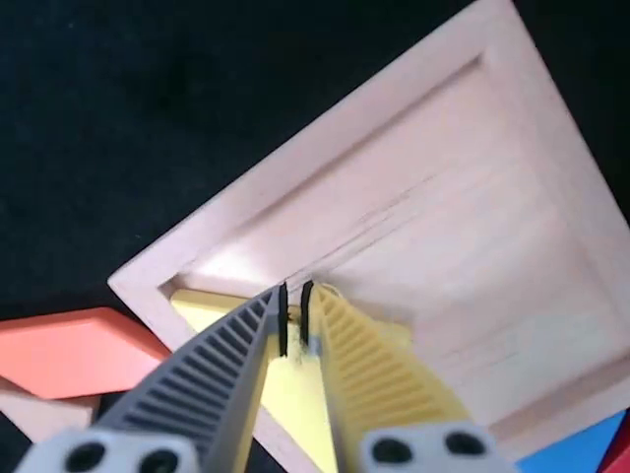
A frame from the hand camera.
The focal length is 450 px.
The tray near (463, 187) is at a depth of 11.8 centimetres.
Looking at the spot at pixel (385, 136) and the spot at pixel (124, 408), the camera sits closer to the spot at pixel (124, 408).
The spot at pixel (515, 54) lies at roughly 10.6 centimetres from the camera.
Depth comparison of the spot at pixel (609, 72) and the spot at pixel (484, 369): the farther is the spot at pixel (484, 369).
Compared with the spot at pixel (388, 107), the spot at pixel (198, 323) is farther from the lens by 2.1 centimetres.
